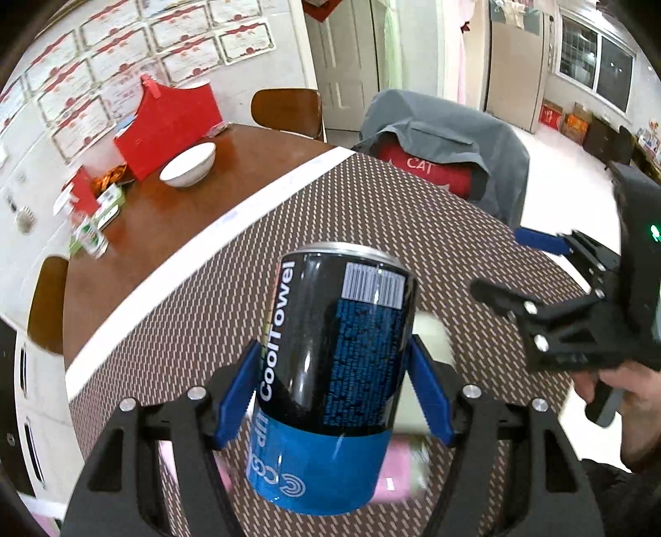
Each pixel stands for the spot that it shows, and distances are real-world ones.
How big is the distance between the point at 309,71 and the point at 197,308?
143.7 centimetres

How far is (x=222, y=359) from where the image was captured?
11.37 inches

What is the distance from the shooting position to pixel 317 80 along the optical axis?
1835 millimetres

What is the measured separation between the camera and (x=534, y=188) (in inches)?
52.57

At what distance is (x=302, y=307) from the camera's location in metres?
0.09

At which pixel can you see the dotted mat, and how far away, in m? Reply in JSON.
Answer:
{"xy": [372, 207], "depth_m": 0.409}

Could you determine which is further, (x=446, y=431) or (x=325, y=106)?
(x=325, y=106)

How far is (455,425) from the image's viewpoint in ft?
0.20

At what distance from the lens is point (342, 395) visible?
81 millimetres

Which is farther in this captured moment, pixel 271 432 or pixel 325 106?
pixel 325 106

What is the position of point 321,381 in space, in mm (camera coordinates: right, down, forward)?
(-4, 36, 82)

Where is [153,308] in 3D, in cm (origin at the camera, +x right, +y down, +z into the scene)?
(-30.3, 5.4, 34.8)

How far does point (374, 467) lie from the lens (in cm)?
7.9

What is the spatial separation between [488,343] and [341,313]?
25.9 cm

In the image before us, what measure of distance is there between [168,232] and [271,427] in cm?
52.7

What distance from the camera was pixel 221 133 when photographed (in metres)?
0.77

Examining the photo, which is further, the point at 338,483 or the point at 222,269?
the point at 222,269

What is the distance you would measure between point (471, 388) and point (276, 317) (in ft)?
0.26

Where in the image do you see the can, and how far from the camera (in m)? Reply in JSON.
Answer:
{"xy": [331, 372], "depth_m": 0.083}
